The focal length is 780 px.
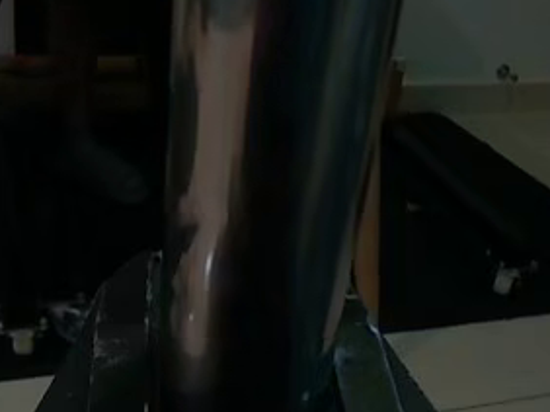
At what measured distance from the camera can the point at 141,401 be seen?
0.071 m

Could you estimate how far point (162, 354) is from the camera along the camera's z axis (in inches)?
2.92

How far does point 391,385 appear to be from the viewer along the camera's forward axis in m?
0.073

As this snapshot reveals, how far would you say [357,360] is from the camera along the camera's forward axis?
7.6 centimetres

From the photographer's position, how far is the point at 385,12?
6.4cm

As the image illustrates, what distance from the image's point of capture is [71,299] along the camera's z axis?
1.105 metres

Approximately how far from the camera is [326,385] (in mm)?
74
